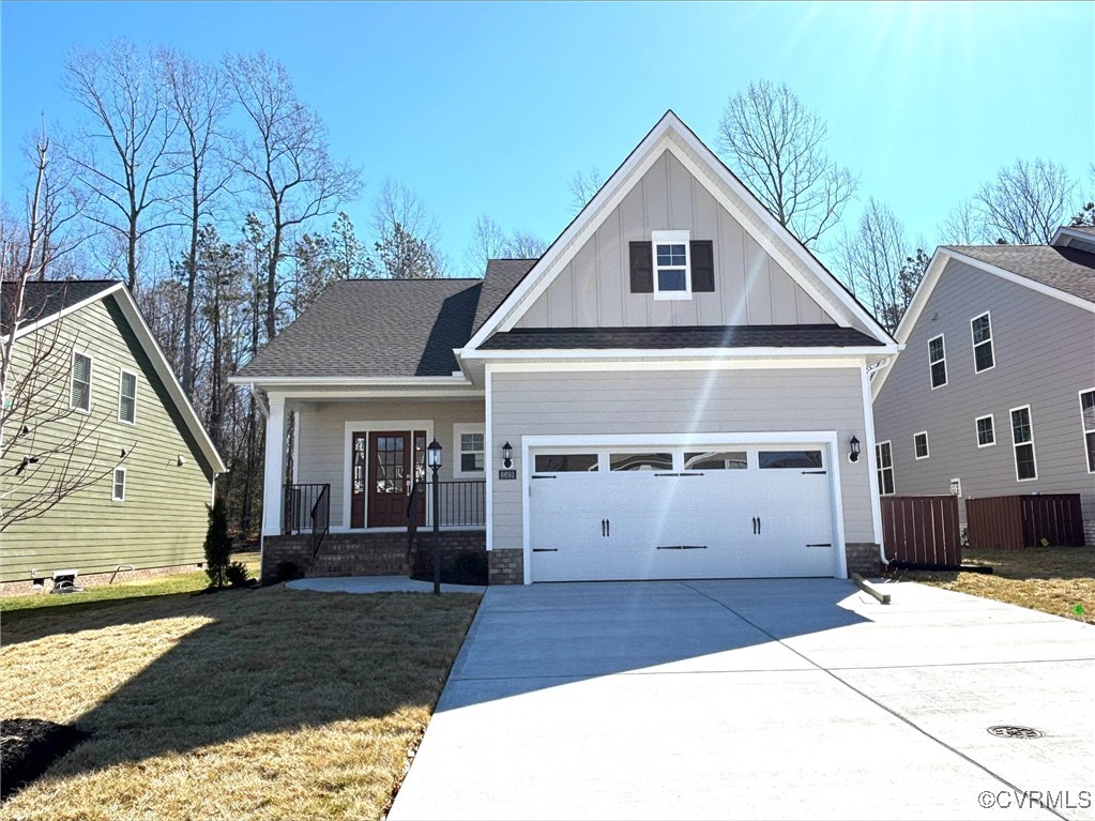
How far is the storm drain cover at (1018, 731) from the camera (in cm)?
407.0
